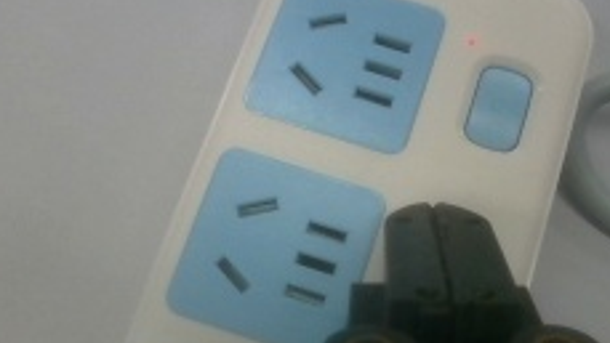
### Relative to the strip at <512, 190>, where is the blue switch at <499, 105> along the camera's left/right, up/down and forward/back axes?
Left: 0.2 centimeters, then up: 1.8 centimeters, then forward: 0.3 centimeters

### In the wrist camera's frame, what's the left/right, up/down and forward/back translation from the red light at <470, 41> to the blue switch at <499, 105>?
Right: 0.6 centimeters, then down: 1.4 centimeters, then back: 0.3 centimeters

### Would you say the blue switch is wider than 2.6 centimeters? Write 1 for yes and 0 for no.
0

